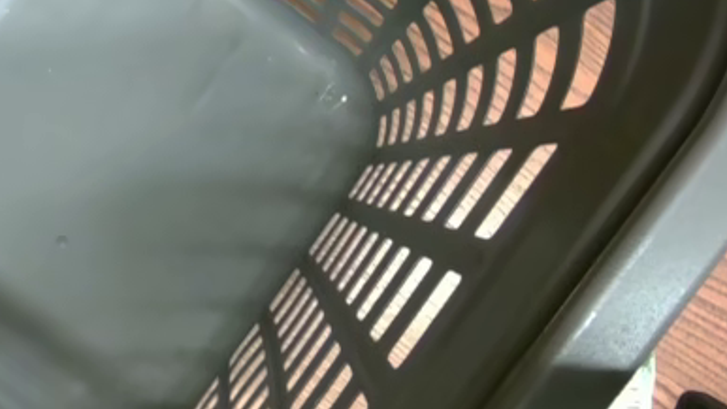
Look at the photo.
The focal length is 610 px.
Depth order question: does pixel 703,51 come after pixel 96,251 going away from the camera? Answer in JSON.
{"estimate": false}
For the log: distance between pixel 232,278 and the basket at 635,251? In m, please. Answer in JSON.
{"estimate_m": 0.267}
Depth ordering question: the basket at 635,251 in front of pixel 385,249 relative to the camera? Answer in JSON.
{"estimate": true}
